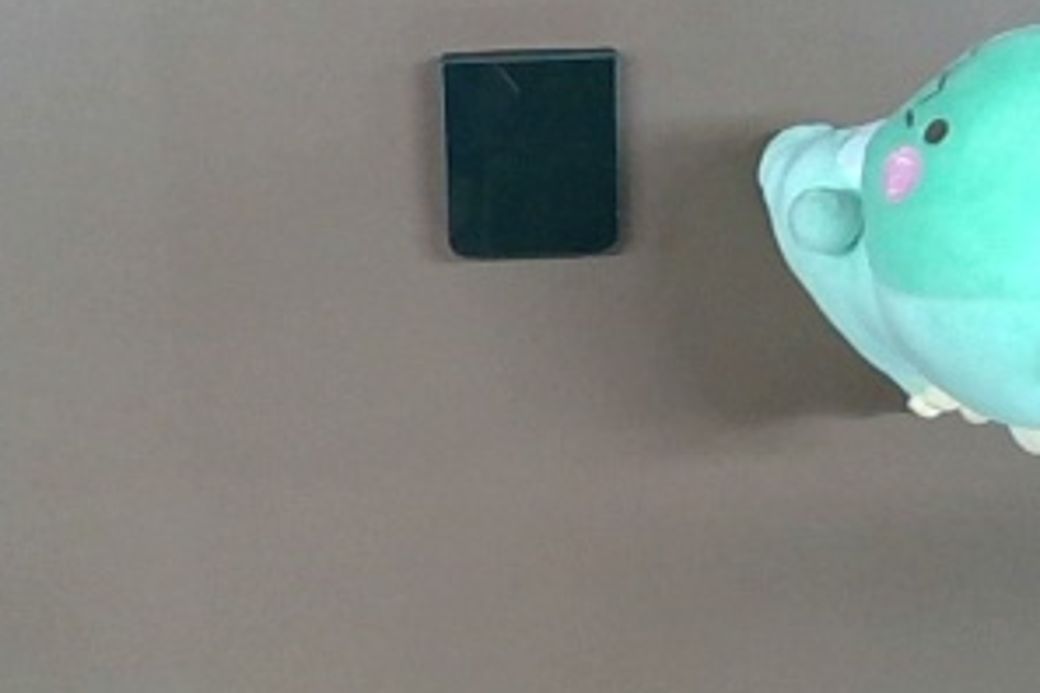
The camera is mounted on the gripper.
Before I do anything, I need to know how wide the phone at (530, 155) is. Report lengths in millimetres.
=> I'd put it at 74 mm.
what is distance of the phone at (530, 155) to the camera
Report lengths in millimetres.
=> Close to 566 mm.
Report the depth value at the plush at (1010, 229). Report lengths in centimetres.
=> Its depth is about 39.6 cm.
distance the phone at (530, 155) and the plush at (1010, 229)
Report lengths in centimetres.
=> Estimated: 21.5 cm.
